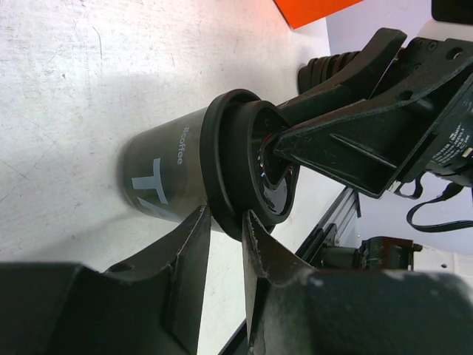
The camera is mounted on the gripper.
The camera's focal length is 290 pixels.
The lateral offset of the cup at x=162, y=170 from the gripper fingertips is 1.4 in left.
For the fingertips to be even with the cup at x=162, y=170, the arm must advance 1.1 in.
